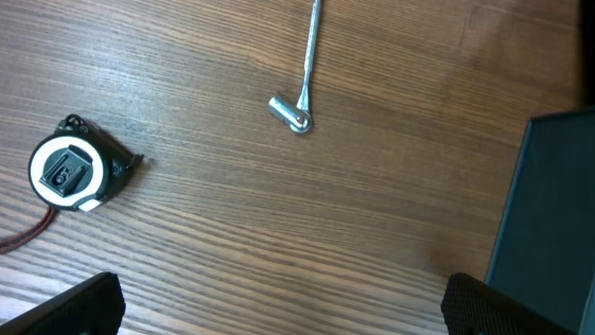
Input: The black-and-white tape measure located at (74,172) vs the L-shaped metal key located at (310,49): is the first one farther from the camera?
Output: No
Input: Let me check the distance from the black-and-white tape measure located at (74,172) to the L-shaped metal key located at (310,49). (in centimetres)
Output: 18.6 cm
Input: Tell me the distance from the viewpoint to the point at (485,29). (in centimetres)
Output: 28.7 cm
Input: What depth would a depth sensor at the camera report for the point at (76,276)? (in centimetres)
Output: 25.0 cm
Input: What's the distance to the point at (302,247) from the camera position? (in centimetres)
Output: 27.1 cm
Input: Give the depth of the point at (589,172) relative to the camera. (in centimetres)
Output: 23.1 cm
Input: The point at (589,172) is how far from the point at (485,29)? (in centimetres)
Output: 13.5 cm
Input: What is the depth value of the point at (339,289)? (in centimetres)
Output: 27.5 cm
